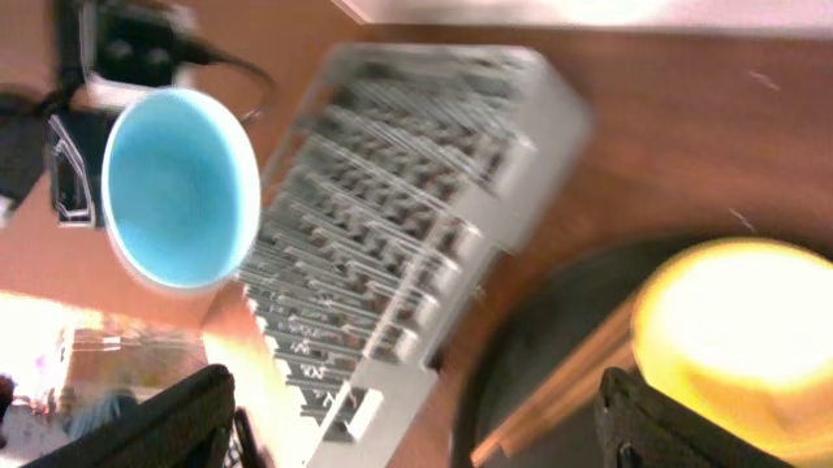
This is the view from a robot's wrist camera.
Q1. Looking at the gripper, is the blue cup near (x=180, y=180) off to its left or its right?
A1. left

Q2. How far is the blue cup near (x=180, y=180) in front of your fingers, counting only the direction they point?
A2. 6.8 in

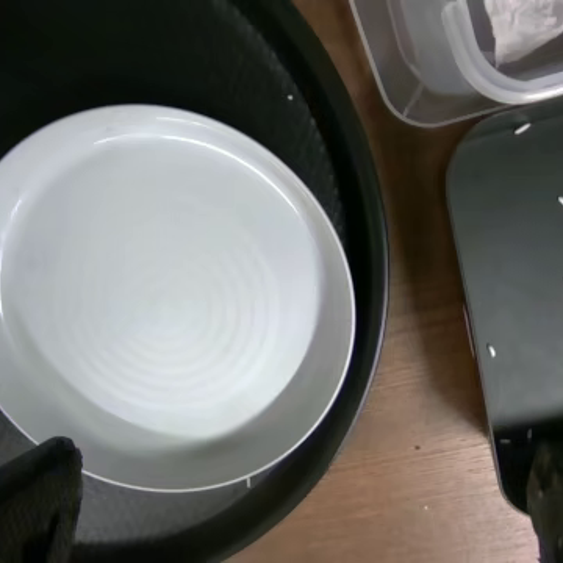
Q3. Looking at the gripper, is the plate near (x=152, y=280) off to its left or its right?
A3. left

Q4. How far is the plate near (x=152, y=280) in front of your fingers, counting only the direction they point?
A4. 6.1 in

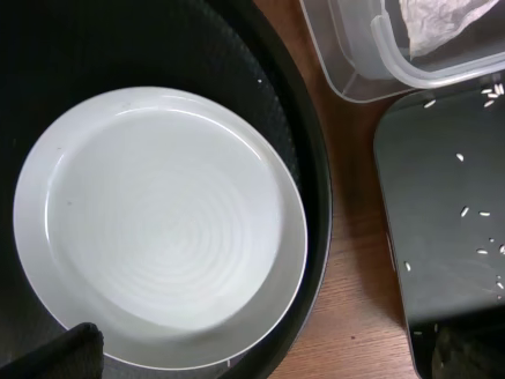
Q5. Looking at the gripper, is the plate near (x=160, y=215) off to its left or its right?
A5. left

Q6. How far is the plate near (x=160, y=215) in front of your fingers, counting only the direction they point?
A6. 6.1 in

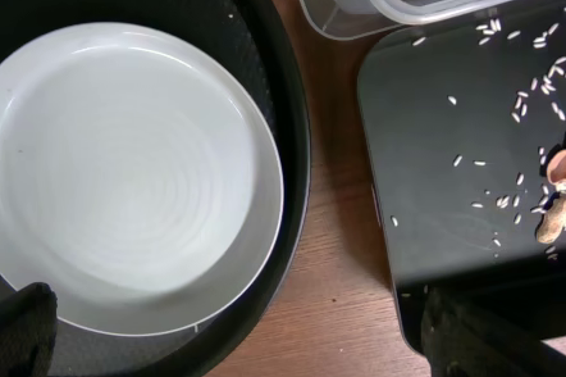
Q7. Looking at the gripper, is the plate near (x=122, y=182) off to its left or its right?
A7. left

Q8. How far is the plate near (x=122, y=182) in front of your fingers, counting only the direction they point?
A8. 6.0 in

